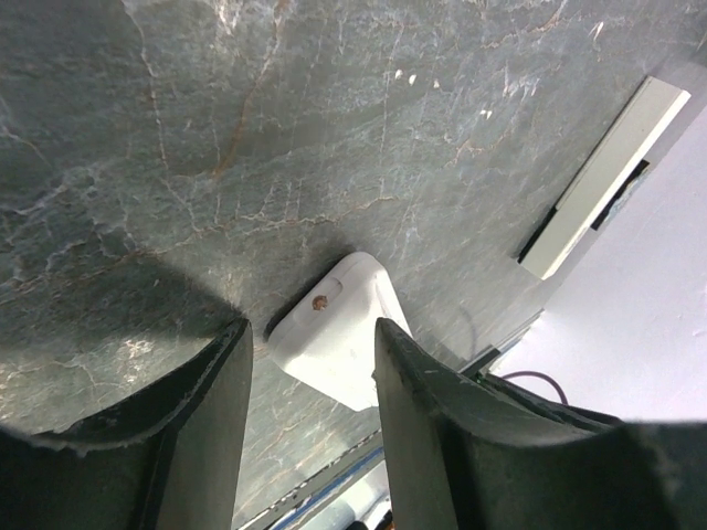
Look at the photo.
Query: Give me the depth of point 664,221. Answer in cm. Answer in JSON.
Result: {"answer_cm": 73.0}
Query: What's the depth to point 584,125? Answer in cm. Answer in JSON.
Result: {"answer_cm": 28.4}
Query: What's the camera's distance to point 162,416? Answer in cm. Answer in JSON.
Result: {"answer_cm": 7.3}
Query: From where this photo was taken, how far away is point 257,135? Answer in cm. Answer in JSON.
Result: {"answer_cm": 10.2}
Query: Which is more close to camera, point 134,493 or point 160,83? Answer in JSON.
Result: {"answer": "point 134,493"}
